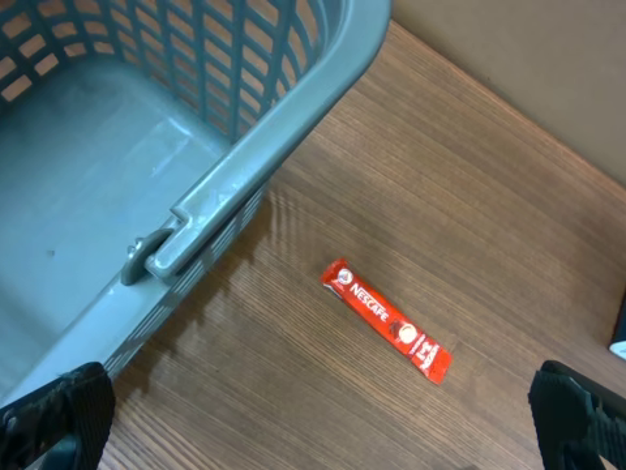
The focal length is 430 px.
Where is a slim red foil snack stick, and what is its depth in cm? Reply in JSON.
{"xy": [429, 357], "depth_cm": 42.2}
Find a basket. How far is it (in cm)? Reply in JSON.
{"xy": [110, 112], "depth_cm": 41.5}
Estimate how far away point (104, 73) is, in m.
0.420
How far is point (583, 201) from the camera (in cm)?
50.4
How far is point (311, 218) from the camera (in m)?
0.446
